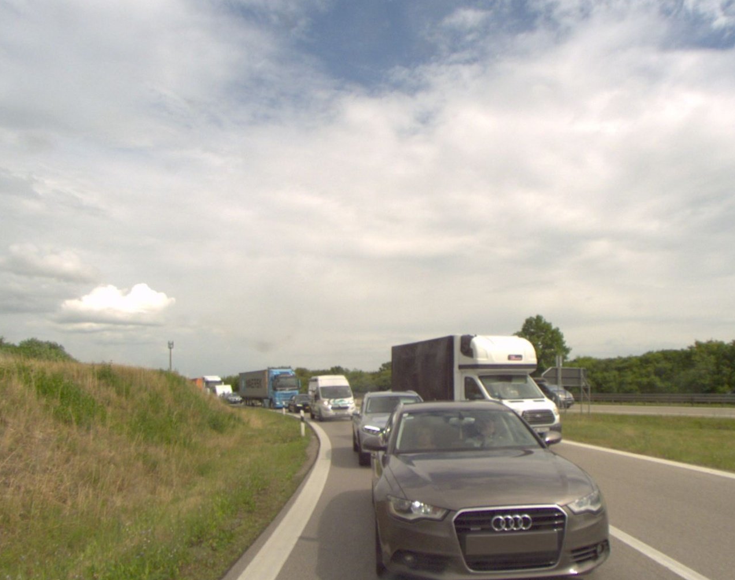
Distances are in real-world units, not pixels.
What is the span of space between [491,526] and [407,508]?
25.2 inches

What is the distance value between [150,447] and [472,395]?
345 inches

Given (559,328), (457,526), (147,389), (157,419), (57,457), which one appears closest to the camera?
(457,526)

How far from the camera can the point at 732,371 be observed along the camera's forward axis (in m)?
50.7

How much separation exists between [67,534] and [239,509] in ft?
8.13

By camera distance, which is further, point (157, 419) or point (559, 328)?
point (559, 328)

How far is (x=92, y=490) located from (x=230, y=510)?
3.46m

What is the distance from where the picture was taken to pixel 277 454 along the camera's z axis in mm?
14582

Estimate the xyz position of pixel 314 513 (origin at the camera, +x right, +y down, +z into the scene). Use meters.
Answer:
(-0.78, 3.29, 7.37)

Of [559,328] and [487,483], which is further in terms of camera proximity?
[559,328]

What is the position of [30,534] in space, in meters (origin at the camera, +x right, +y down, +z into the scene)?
(-4.60, 3.33, 6.96)

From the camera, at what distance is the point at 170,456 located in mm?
13327

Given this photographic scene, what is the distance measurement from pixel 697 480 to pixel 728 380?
5203 cm

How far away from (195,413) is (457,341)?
11.9 metres

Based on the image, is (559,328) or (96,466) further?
(559,328)

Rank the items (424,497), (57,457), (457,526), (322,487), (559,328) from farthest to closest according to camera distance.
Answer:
1. (559,328)
2. (57,457)
3. (322,487)
4. (424,497)
5. (457,526)

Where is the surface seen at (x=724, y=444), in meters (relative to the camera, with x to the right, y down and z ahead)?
(11.68, 4.92, 15.80)

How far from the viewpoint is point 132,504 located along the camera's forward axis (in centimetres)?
943

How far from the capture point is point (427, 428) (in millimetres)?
5365

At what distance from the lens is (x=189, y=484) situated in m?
11.0

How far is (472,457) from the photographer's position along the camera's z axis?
5.69 meters

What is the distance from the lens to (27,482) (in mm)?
8634

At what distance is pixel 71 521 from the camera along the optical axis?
796 centimetres
